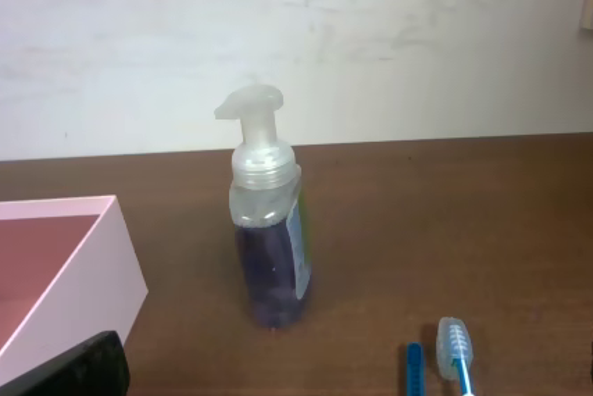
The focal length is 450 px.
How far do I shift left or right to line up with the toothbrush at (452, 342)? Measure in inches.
2.7 inches right

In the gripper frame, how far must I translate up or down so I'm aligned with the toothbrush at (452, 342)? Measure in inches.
5.3 inches down

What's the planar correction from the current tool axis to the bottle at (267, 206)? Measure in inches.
1.9 inches left / 2.2 inches down

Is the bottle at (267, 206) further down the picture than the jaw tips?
no

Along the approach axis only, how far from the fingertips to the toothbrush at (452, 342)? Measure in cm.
14.9 centimeters

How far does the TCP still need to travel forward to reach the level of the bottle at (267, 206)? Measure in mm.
184 millimeters

